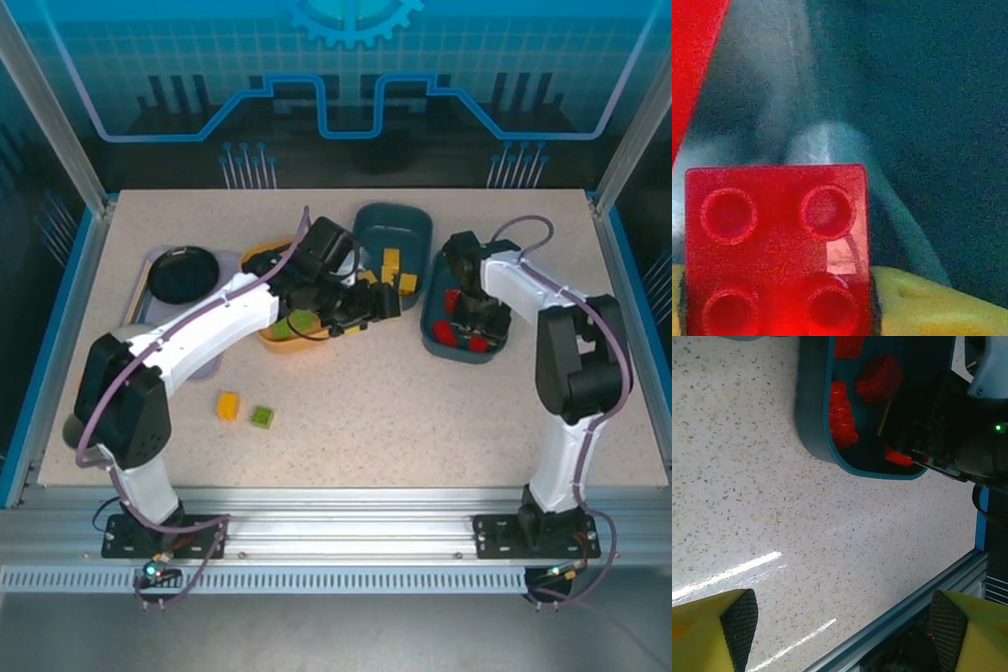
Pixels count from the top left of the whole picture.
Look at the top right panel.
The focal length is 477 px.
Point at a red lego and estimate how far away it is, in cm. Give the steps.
Position in the image: (777, 272)
Edge pixels: (684, 283), (871, 283)
Size in pixels = 871 − 684 = 187 px
Physical size ≈ 3.0 cm
Depth = focal length × physical size / size in pixels = 477 × 3.0 / 187 = 7.7 cm
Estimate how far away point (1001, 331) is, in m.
0.06
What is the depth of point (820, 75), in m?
0.12
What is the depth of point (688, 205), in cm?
7.6
